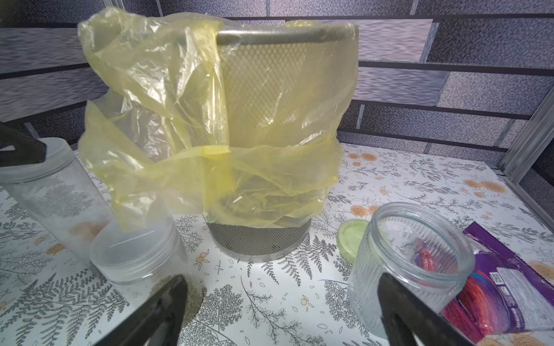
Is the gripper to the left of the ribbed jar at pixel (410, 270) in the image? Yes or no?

yes

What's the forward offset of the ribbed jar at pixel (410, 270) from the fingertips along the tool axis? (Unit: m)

about 0.045 metres

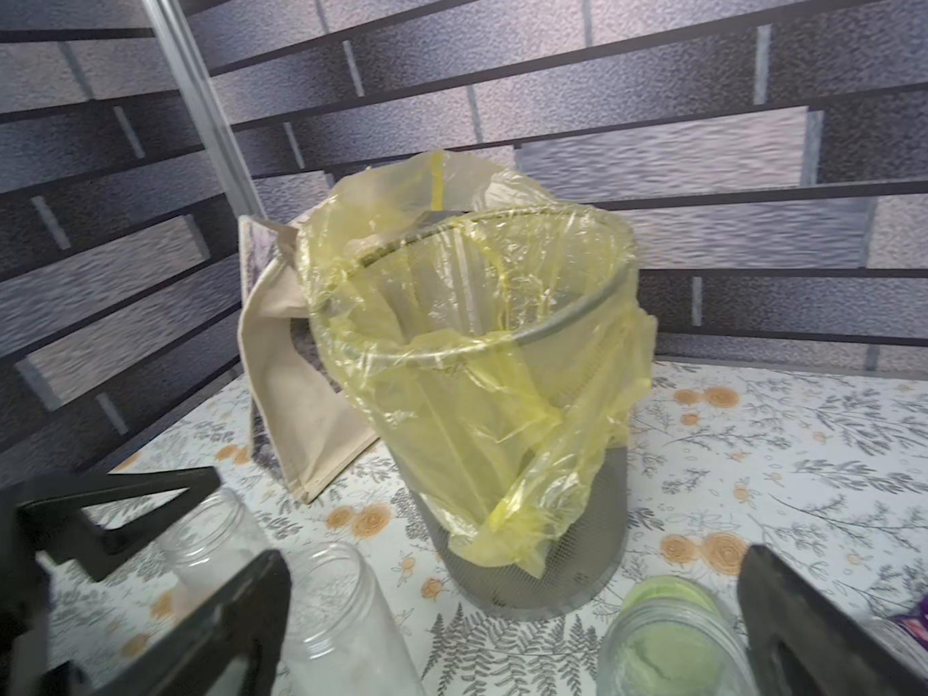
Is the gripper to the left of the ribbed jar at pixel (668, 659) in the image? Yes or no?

yes

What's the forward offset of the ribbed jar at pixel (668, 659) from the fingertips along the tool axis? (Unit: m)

about 0.078 metres

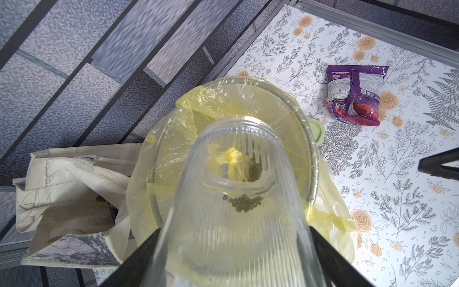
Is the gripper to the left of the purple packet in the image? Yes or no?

yes

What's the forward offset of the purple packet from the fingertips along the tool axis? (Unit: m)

about 0.327 metres

